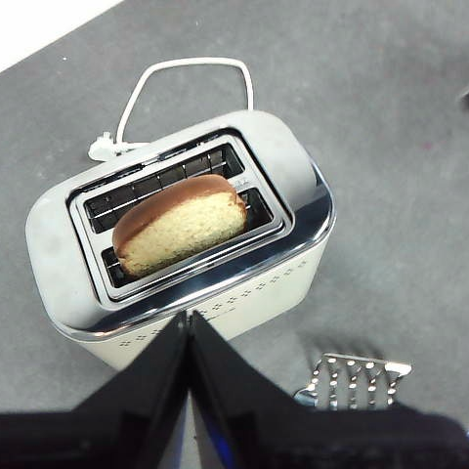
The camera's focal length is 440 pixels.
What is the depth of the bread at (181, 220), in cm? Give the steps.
Actual span ≈ 10.1 cm
Edges: (114, 250), (237, 195)
Span in pixels = √((237 − 114)² + (250 − 195)²) = 135 px
Distance from the camera = focal length × actual span / span in pixels = 440 × 10.1 / 135 = 32.9 cm
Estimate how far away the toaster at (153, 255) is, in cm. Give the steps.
Actual span ≈ 24.1 cm
Edges: (42, 300), (327, 185)
Span in pixels = √((327 − 42)² + (300 − 185)²) = 307 px
Distance from the camera = focal length × actual span / span in pixels = 440 × 24.1 / 307 = 34.5 cm
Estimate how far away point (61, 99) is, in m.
0.68
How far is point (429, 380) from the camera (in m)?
0.45
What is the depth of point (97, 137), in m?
0.64
